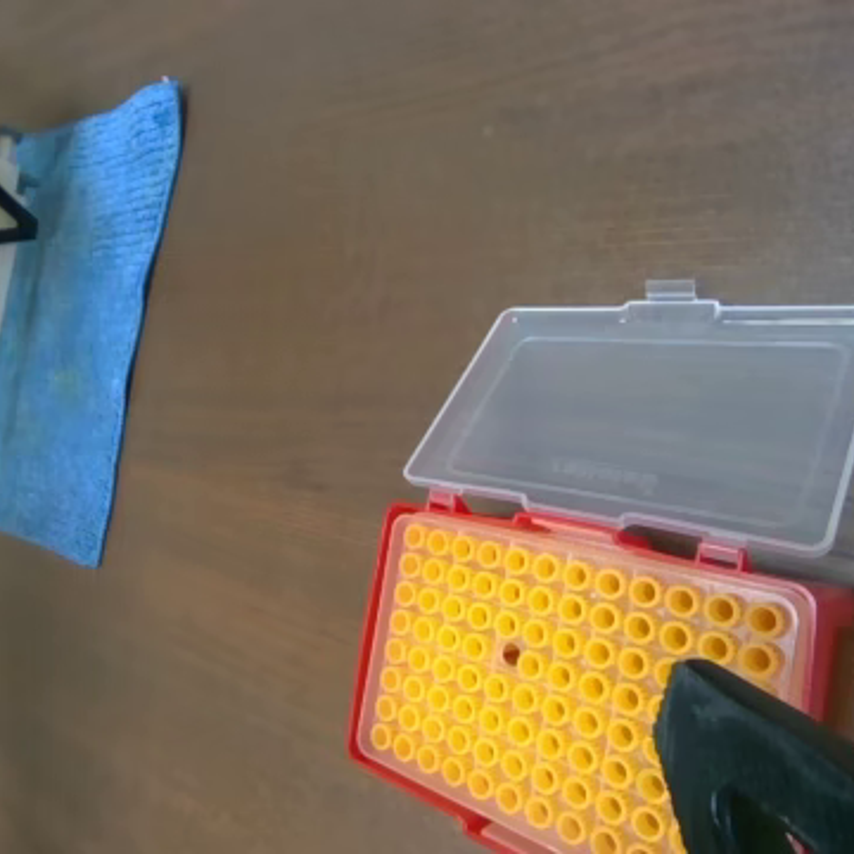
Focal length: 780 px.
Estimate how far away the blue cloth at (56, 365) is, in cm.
54.2
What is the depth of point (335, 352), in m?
0.360
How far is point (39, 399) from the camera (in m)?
0.548
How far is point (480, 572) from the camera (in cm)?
22.5
